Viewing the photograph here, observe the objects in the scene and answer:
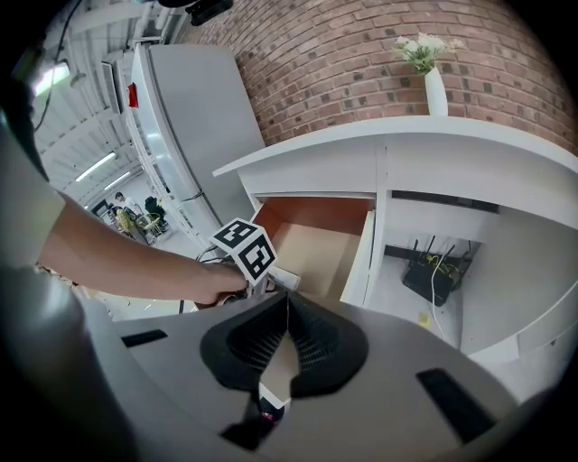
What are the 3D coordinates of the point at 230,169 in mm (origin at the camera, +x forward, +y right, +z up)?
(237, -112, 112)

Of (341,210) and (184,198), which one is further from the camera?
(184,198)

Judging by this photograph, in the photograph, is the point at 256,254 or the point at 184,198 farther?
the point at 184,198

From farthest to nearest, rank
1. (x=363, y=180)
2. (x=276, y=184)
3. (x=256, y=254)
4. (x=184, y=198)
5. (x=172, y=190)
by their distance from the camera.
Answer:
(x=172, y=190)
(x=184, y=198)
(x=276, y=184)
(x=256, y=254)
(x=363, y=180)

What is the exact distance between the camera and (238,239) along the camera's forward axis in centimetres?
19.7

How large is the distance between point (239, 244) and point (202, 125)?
2.224ft

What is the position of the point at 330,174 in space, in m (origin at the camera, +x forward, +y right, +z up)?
(0.191, 0.060, 0.080)

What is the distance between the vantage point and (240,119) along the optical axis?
2.080ft

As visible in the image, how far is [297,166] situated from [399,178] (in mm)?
149

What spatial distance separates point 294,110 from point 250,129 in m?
0.28

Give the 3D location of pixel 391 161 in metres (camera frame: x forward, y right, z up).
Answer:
(0.129, 0.118, 0.079)

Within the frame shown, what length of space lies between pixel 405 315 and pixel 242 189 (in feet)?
3.67

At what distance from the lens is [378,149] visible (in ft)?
0.42

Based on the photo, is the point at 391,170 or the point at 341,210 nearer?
the point at 391,170

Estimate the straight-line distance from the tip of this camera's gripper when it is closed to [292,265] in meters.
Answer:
0.24

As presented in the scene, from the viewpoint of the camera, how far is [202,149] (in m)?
0.52

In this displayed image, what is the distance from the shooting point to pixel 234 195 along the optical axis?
697 millimetres

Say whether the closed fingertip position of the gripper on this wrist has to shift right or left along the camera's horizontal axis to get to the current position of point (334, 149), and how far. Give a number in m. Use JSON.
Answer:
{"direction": "right", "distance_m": 0.066}

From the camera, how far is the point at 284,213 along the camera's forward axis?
37.8 centimetres

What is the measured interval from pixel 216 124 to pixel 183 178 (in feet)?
1.05

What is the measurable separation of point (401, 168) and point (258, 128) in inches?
35.06

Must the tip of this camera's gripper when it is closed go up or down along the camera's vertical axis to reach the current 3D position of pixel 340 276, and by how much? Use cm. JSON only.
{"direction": "down", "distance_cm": 4.8}

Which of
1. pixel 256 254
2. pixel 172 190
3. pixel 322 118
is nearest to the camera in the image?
pixel 256 254

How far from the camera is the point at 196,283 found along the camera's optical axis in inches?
6.92

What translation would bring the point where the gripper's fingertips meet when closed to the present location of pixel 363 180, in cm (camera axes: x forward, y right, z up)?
(6.2, 10.8, 11.8)

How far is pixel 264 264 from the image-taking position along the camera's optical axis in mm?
217

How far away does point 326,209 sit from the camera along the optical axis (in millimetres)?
266
